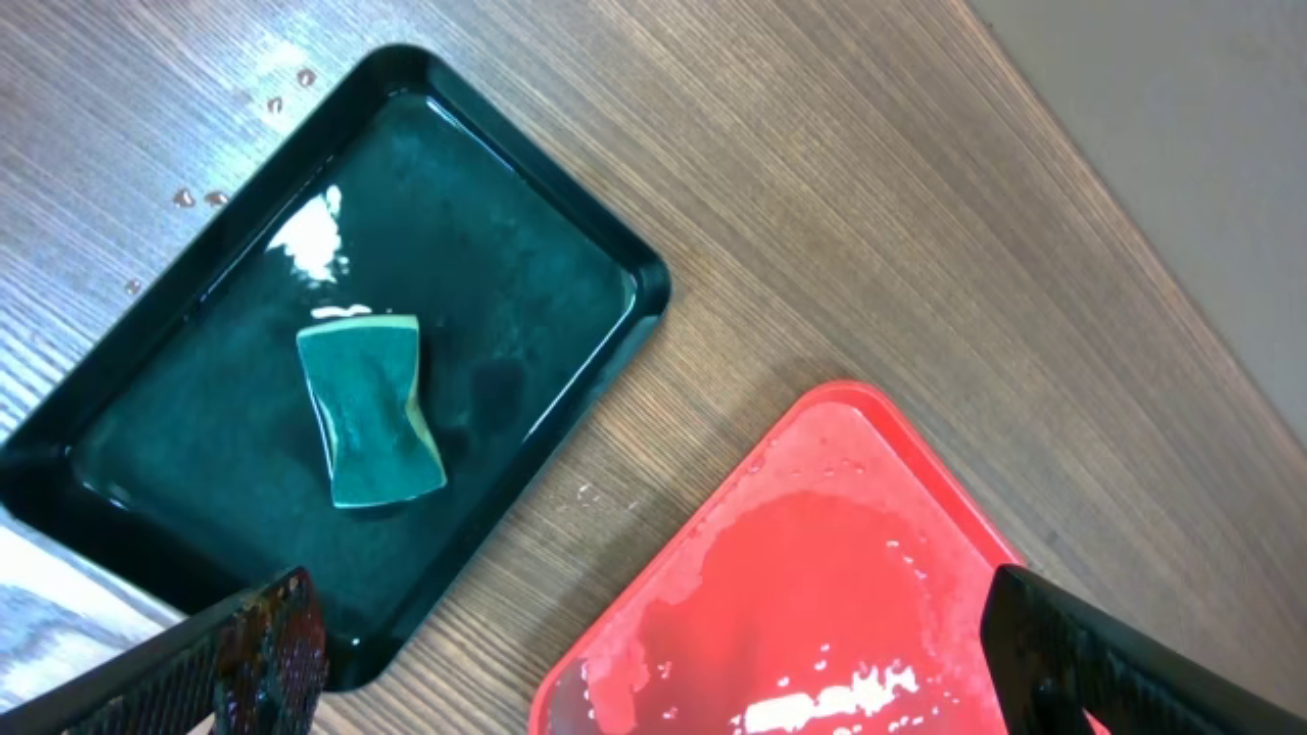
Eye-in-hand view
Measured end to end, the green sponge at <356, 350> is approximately 3.6 inches.
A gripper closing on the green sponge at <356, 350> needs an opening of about 1.7 inches.
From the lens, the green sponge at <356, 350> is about 12.3 inches away.
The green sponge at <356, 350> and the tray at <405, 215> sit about 3.1 inches from each other.
